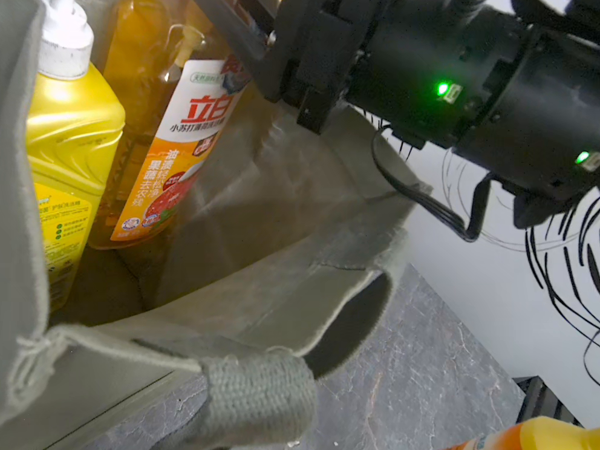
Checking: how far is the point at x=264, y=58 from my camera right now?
199 mm

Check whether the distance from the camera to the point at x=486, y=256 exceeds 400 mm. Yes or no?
yes

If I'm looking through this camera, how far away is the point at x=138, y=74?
226 mm

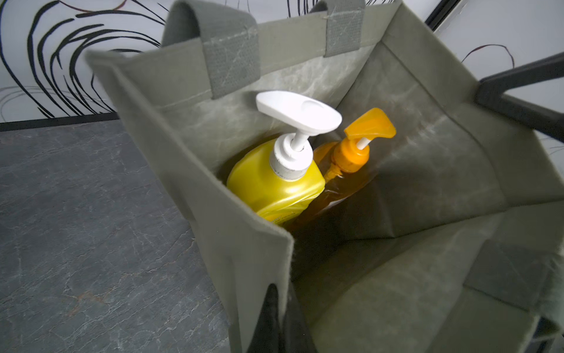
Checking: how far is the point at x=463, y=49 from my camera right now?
539 mm

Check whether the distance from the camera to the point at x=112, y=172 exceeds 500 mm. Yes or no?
no

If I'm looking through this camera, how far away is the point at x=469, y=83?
161 mm

